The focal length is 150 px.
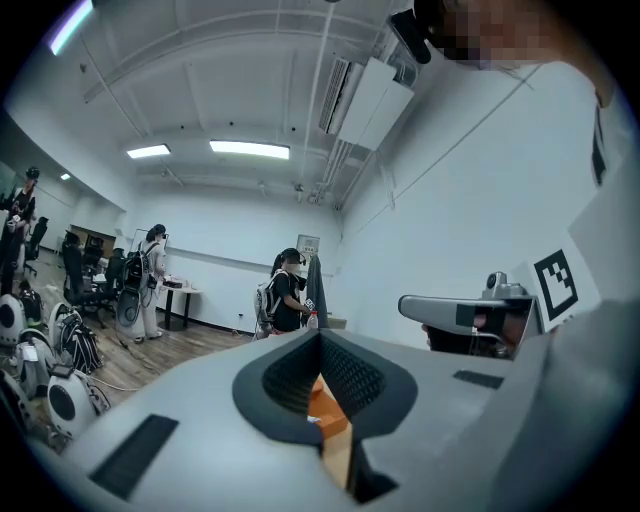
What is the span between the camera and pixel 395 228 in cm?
146.3

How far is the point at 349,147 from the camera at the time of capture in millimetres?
1969

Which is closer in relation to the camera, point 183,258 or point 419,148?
point 419,148

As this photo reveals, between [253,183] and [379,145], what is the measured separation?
2.492 meters

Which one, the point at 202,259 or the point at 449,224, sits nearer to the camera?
the point at 449,224

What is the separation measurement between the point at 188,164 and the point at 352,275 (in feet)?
13.567

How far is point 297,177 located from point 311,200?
1.961 ft

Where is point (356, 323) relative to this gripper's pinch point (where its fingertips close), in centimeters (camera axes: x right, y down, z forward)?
(49.7, 85.3, 177.2)

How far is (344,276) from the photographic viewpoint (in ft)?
8.682

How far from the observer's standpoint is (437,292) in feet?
2.833

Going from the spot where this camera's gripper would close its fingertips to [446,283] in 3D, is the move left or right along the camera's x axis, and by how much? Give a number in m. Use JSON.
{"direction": "right", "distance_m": 0.827}

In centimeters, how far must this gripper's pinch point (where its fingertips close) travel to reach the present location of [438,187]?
137.9

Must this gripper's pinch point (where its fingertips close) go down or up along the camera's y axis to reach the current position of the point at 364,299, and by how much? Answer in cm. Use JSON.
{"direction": "down", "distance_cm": 50.5}

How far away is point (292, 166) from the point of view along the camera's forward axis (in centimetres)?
261.6

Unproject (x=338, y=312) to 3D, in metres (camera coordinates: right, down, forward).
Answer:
(0.355, 1.015, 2.583)

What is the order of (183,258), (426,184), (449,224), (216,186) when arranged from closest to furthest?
(449,224) < (426,184) < (183,258) < (216,186)

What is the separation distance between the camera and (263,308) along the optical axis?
4.436ft

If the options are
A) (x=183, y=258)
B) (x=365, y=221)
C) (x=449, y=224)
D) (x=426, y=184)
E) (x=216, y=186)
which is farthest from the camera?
(x=216, y=186)

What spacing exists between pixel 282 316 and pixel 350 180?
2624 mm

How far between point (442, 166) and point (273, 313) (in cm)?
194.4

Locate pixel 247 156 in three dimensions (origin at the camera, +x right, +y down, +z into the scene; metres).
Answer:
(-1.339, -1.874, 2.400)

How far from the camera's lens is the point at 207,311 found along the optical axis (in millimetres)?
2542

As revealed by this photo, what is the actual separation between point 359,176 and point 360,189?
9.27 inches

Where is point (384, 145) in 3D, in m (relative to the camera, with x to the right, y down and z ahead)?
(0.928, -1.554, 1.753)

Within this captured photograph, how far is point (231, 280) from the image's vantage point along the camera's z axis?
276.8 cm

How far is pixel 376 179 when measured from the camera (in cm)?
199.6

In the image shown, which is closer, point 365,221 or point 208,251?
point 365,221
